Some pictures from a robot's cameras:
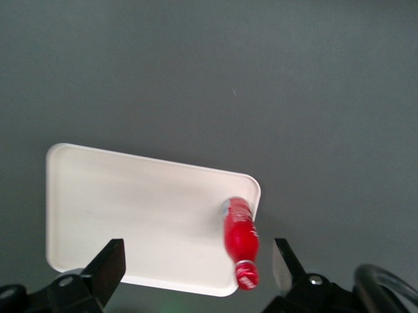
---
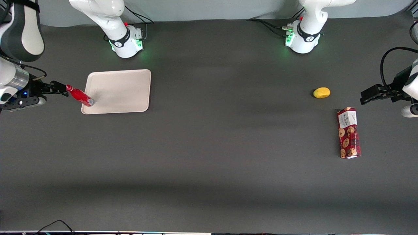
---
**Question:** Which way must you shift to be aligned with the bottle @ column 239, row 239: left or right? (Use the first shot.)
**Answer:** right

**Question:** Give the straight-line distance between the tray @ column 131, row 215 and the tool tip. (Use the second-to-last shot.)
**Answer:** 0.352 m

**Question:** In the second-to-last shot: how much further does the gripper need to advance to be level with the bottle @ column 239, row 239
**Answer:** 0.176 m

